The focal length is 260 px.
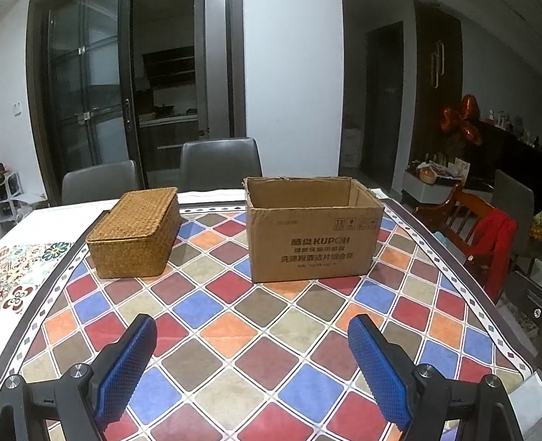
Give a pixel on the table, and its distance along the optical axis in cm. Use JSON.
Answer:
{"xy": [221, 387], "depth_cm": 28.5}

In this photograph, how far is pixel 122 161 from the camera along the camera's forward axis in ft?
3.031

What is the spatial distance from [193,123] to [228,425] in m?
3.525

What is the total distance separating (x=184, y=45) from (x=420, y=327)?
3818mm

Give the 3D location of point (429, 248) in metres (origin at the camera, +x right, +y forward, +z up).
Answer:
(0.404, 0.582, -0.062)

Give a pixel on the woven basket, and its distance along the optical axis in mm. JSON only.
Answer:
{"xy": [135, 234], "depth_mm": 442}

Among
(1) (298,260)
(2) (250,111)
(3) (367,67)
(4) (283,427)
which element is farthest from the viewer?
(3) (367,67)

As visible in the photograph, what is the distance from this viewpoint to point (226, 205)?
2.540ft

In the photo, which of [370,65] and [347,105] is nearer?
[370,65]

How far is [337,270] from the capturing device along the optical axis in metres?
0.476

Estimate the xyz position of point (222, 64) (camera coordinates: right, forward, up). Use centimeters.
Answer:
(-28.0, 143.3, 99.1)

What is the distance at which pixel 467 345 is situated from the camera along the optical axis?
31.9cm

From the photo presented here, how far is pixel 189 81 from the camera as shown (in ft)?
10.652

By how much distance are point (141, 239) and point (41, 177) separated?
1.819m

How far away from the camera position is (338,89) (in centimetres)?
144.6

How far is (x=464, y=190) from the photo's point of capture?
2219mm

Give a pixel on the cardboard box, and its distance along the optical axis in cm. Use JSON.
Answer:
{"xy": [311, 232], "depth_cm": 42.7}

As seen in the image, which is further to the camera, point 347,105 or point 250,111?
point 347,105

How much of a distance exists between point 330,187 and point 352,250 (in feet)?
0.512

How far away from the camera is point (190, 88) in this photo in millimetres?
3302
